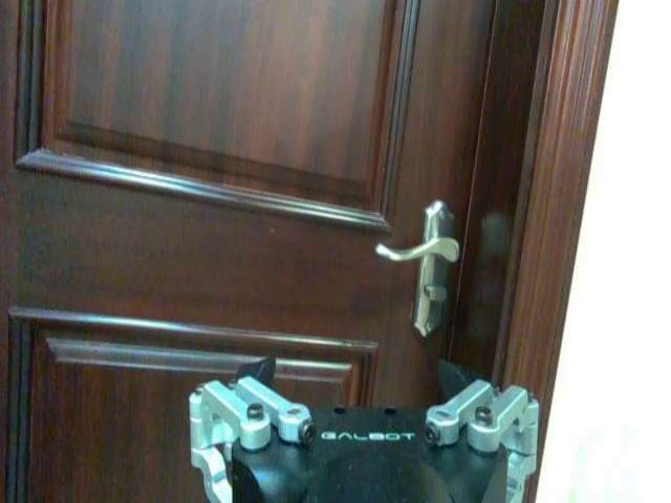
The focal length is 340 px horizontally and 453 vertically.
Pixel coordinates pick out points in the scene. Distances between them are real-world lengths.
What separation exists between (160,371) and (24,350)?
0.491ft

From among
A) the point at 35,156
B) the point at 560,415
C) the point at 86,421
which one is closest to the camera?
the point at 35,156

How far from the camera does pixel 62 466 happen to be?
0.417 m

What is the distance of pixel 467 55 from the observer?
0.471 meters

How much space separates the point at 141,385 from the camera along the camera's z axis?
425mm

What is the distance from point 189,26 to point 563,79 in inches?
17.21

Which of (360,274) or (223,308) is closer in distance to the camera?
(223,308)

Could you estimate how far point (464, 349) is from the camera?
47.3 cm

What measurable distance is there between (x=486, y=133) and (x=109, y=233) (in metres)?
0.492

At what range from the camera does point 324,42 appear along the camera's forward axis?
43.2 centimetres

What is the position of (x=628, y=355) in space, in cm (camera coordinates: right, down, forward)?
(39.6, 10.4, 46.6)

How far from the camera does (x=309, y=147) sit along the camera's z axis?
0.440 metres

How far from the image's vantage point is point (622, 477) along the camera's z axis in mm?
486

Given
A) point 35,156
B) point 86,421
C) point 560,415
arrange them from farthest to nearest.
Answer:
point 560,415 > point 86,421 > point 35,156

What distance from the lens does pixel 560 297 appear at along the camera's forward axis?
39.8 cm

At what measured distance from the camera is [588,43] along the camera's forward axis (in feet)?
1.248

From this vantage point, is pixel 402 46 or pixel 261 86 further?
pixel 402 46

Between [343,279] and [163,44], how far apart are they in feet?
1.007

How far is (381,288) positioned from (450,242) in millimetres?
105

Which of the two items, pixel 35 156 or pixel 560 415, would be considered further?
pixel 560 415

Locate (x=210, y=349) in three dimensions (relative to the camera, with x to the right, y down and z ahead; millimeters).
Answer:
(-173, 92, 439)

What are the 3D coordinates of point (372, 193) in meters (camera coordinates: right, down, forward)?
(0.041, -0.064, 0.464)

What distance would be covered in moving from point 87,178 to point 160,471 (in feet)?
0.958
